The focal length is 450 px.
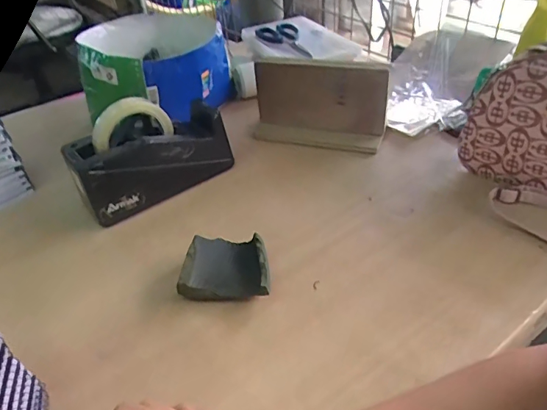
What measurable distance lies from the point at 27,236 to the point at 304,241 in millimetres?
374

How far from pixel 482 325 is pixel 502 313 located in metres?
0.027

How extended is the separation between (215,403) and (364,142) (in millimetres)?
444

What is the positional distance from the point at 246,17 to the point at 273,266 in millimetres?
890

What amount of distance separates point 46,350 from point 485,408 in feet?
1.239

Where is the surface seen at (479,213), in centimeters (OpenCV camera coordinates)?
(25.0, 1.0, 54.0)

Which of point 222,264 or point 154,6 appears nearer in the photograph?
point 222,264

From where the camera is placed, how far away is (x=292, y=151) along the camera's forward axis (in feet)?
2.242

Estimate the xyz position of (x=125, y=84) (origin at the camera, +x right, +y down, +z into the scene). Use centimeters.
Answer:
(-21.6, -17.5, 64.9)

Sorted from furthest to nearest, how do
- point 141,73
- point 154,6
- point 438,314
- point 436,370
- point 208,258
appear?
1. point 154,6
2. point 141,73
3. point 208,258
4. point 438,314
5. point 436,370

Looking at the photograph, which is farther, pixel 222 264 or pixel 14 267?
pixel 14 267

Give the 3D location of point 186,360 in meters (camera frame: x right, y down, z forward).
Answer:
(-0.079, 0.141, 0.404)

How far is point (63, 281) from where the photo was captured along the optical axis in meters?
0.506

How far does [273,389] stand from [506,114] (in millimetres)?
417

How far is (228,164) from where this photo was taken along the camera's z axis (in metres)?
0.645

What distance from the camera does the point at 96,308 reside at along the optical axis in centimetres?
46.6

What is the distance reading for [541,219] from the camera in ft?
1.715

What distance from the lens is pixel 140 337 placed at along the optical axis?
16.97 inches

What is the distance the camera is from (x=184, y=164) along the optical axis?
0.591 meters

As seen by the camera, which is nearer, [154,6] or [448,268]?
[448,268]

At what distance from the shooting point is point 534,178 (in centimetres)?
54.5

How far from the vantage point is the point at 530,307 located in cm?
43.0

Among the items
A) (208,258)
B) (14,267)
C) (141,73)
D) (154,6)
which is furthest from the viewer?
(154,6)
